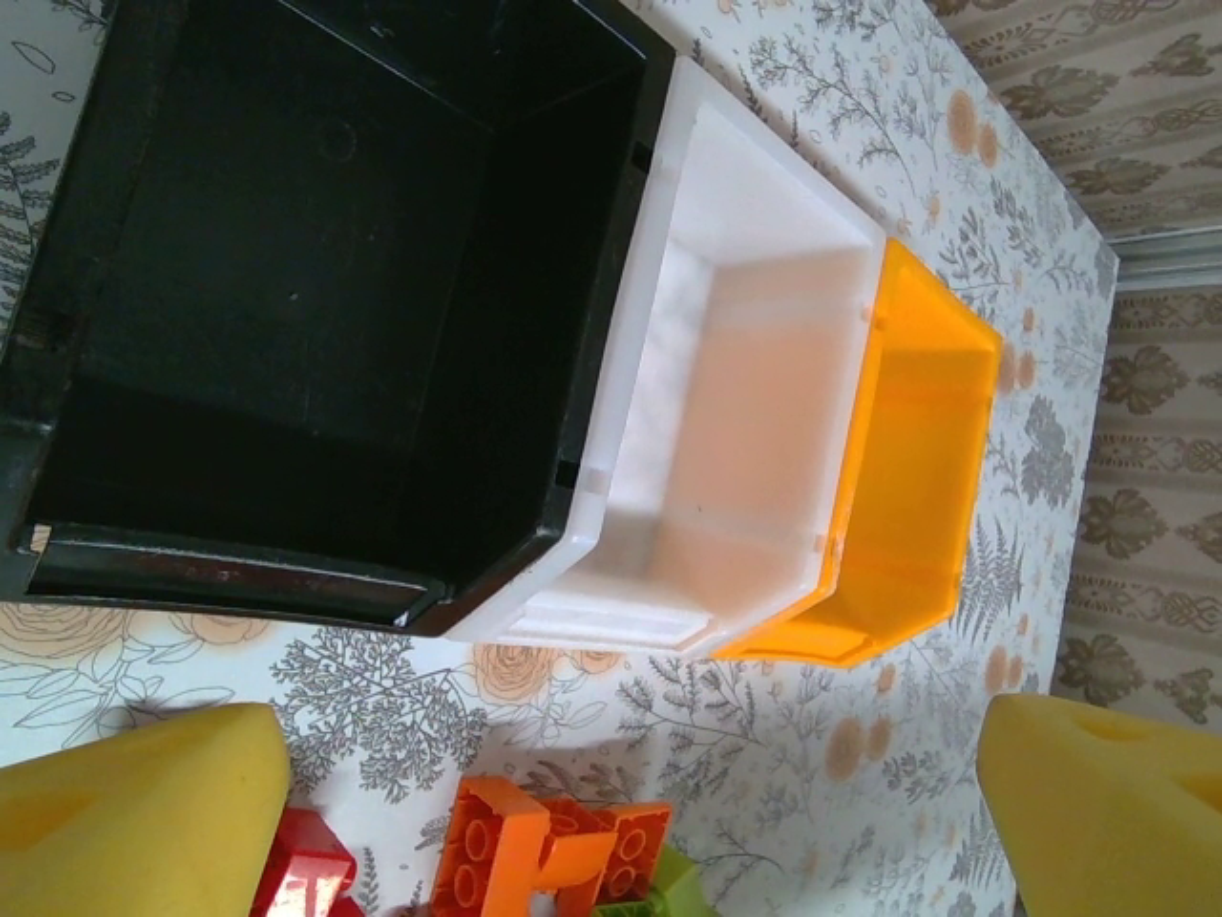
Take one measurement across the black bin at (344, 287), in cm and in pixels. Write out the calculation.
True size: about 12.2 cm
Opposite edges: (30, 277), (609, 324)
Size in pixels = sqrt((609 - 30)^2 + (324 - 277)^2) = 581 px
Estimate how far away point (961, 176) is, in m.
0.486
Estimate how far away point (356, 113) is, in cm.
22.5
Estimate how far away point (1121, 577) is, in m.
0.696
